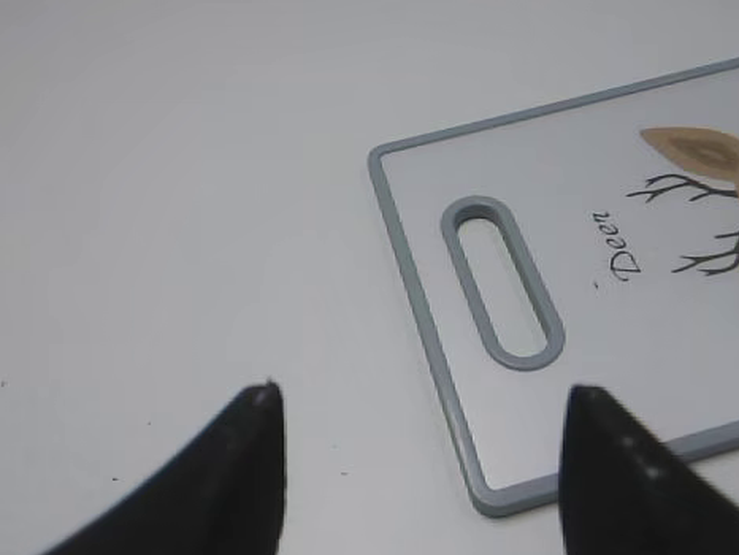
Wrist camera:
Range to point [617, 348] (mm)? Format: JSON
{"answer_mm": 372}
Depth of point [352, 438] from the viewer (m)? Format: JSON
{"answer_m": 0.366}
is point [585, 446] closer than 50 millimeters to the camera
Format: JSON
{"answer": false}
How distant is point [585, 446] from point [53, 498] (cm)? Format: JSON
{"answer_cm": 32.8}
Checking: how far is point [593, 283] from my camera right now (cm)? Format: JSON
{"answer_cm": 39.5}
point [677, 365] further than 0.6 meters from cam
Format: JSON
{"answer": false}
